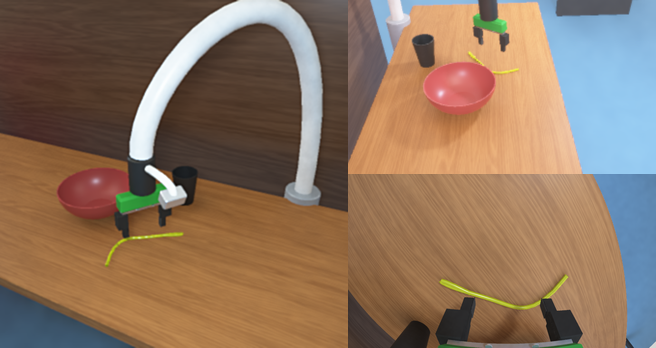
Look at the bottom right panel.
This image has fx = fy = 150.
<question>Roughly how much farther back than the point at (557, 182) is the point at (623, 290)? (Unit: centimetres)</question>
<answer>~7.3 centimetres</answer>
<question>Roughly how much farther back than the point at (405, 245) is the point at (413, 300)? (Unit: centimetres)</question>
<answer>~3.6 centimetres</answer>
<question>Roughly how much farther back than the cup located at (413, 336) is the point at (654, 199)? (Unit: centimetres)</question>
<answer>~52.4 centimetres</answer>
